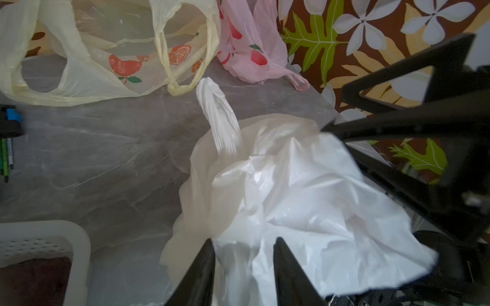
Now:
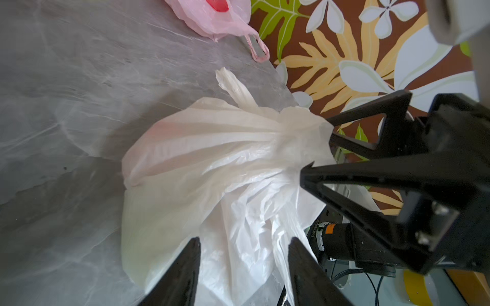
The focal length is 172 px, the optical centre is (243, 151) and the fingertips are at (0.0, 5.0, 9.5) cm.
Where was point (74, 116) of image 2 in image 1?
[176, 149]
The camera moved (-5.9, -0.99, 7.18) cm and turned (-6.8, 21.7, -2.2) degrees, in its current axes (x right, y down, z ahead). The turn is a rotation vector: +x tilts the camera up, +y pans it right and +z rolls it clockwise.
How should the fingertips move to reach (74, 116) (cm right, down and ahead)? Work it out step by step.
In image 1: (176, 149)
Lens distortion: small
With the camera's turn undone = (176, 149) rotated by (6.8, -21.7, 2.2) degrees = (82, 120)
Disparity in x = 82 - 74 = 8 px, too small to triangulate
Depth by eye ≈ 20.3 cm
Right of the camera ≈ -20.0 cm
Down from the camera ≈ -3.9 cm
Offset = (right, down, depth) - fingertips = (-20.0, -3.9, 20.3) - (0.0, 5.0, 9.5) = (-20.0, -8.9, 10.8) cm
If I closed now, would that point be between the fingertips? no
